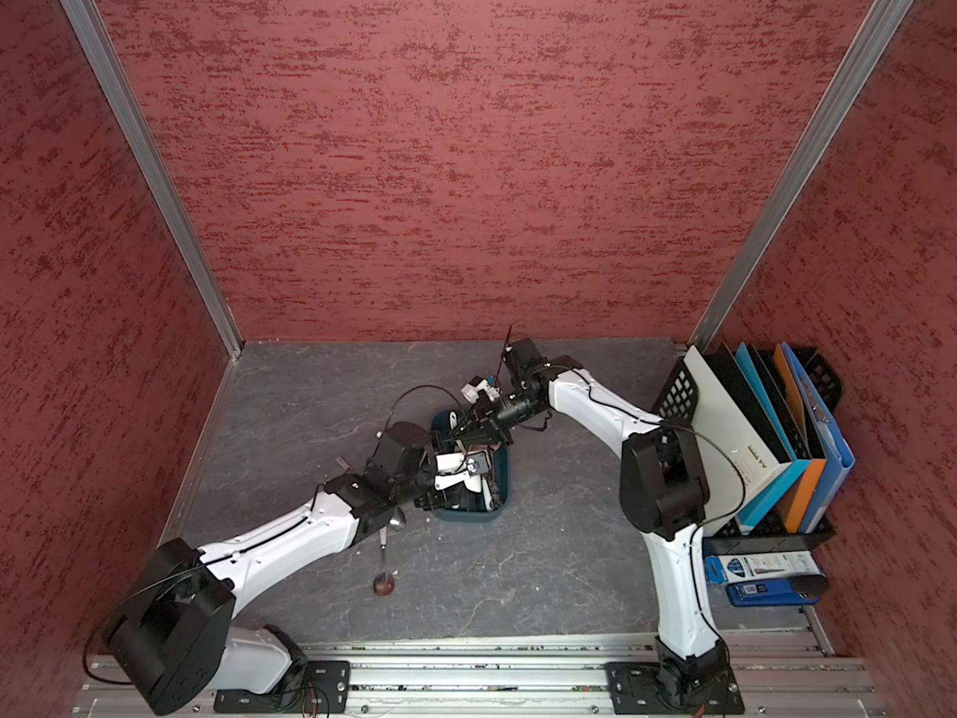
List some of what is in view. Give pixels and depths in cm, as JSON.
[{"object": "blue box under rack", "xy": [751, 580], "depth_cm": 84.5}, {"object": "blue binder", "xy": [841, 459], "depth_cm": 69.3}, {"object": "orange folder", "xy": [795, 517], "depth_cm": 81.0}]
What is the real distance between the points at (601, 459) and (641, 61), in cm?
72.0
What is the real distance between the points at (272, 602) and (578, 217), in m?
0.94
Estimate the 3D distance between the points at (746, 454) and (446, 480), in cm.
44.5
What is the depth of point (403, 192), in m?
0.94
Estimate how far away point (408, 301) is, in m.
1.16
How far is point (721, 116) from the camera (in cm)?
84.3
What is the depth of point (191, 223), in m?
1.00
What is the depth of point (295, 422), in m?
1.08
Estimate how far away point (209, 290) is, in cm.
110.6
